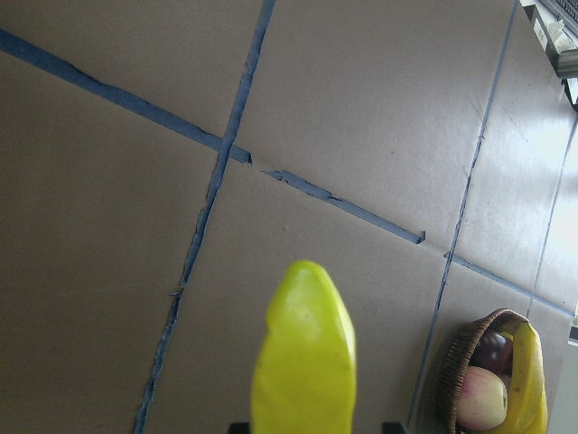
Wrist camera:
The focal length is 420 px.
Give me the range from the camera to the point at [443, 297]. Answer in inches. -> 22.7 inches
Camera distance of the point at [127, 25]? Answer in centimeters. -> 25.1 centimeters
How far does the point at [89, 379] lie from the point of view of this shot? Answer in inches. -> 10.3 inches
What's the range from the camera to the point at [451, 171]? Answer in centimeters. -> 54.6 centimeters
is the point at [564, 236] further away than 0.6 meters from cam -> yes
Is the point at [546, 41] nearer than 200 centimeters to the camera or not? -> yes
